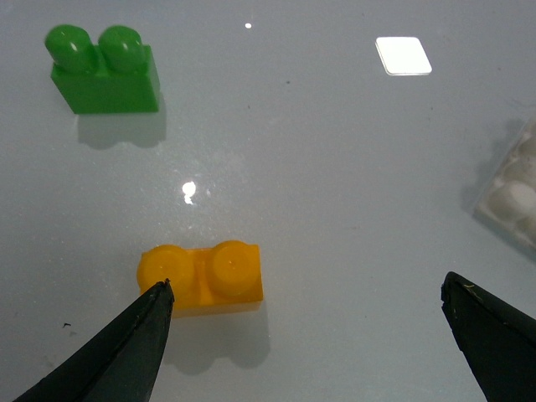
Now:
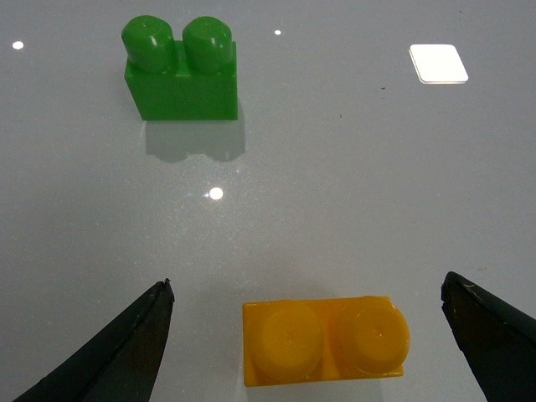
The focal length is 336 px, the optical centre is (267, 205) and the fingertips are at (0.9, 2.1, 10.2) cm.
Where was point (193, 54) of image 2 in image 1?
[109, 57]
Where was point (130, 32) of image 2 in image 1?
[51, 40]
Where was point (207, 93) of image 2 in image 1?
[127, 89]
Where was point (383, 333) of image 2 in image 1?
[237, 264]
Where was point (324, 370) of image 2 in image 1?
[201, 296]
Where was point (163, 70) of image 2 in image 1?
[86, 71]
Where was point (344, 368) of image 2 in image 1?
[216, 295]
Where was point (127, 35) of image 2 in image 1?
[49, 42]
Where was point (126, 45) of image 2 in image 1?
[50, 51]
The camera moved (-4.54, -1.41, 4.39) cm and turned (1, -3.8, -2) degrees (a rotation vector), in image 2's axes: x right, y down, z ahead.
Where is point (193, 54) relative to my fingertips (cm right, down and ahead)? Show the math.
Match in image 1: (109, 57)
Lens distortion: small
Corrected for the turn = (109, 57) rotated by (-1, 3.8, 2) degrees = (141, 63)
Shift in x = 141 - 193 = -52 px
Pixels from centre = 141 - 267 = -126 px
Depth = (focal length * move right - pixels from centre * move ahead) / shift = (336 * (-4.54) - (-126) * 4.39) / (-52) = (-1525.44 - (-553.14)) / (-52) = -972.3 / (-52) = 18.7 cm
Right of the camera = (x - centre x) * depth / focal length = (193 - 267) * 18.7 / 336 = -4.1 cm
Down from the camera = (y - centre y) * depth / focal length = (54 - 205) * 18.7 / 336 = -8.4 cm
Offset = (right, down, depth) - fingertips = (-4.1, -8.4, 18.7) - (0.9, 2.1, 10.2) = (-5.0, -10.5, 8.5) cm
Between the fingers? no
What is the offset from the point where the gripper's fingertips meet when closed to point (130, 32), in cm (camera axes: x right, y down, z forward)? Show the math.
Match in image 1: (51, 40)
Lens distortion: small
Corrected for the turn = (51, 40) rotated by (-1, 3.8, 2) degrees = (88, 47)
Shift in x = 88 - 130 = -42 px
Pixels from centre = 88 - 267 = -179 px
Depth = (focal length * move right - pixels from centre * move ahead) / shift = (336 * (-4.54) - (-179) * 4.39) / (-42) = (-1525.44 - (-785.81)) / (-42) = -739.63 / (-42) = 17.6 cm
Right of the camera: about -7.4 cm
Down from the camera: about -9.2 cm
Offset = (right, down, depth) - fingertips = (-7.4, -9.2, 17.6) - (0.9, 2.1, 10.2) = (-8.3, -11.3, 7.4) cm
Between the fingers? no
